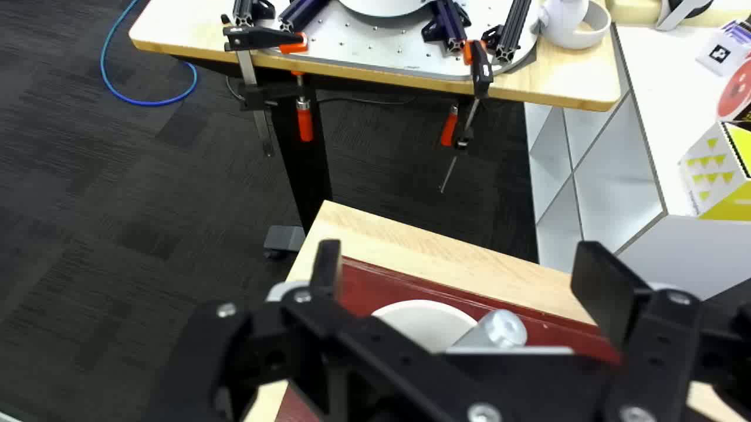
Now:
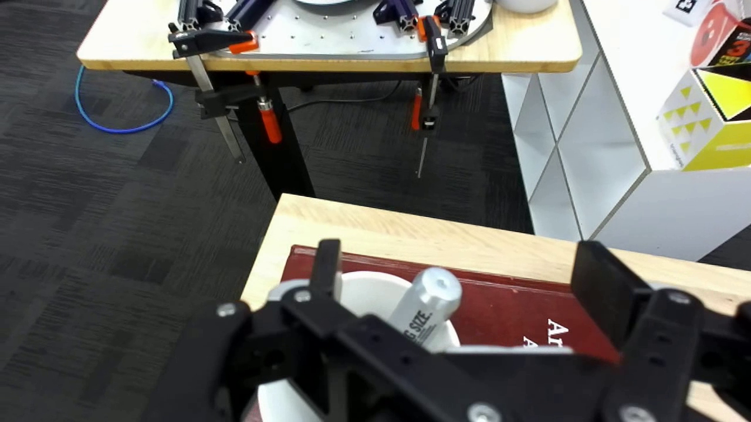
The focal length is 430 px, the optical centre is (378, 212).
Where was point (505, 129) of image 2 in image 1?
[521, 149]
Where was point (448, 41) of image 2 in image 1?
[493, 68]
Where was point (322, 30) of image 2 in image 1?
[370, 41]
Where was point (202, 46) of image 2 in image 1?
[254, 42]
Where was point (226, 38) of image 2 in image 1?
[278, 38]
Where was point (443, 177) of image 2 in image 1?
[455, 189]
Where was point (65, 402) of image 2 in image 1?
[59, 365]
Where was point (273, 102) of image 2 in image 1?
[310, 102]
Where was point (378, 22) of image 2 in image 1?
[425, 40]
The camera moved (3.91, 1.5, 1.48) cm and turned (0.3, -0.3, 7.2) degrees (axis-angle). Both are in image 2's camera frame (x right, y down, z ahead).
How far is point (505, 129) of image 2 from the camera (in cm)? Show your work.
Match in image 1: (521, 149)
Lens distortion: small
Corrected for the turn = (521, 149) rotated by (-0.3, 0.3, -7.2) degrees = (514, 134)
Disparity in x = 514 - 505 = 9 px, too small to triangulate
Estimated depth ≈ 154.7 cm
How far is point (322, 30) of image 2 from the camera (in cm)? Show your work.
Match in image 1: (370, 41)
Lens distortion: small
Corrected for the turn = (370, 41) rotated by (-0.3, 0.3, -7.2) degrees = (351, 46)
Disparity in x = 351 - 322 = 29 px
Pixels from centre = 351 - 378 = -27 px
Depth = (focal length * move right - pixels from centre * move ahead) / disparity = (430 * 3.91 - (-27) * 1.48) / 29 = (1681.3 - (-39.96)) / 29 = 1721.26 / 29 = 59.4 cm
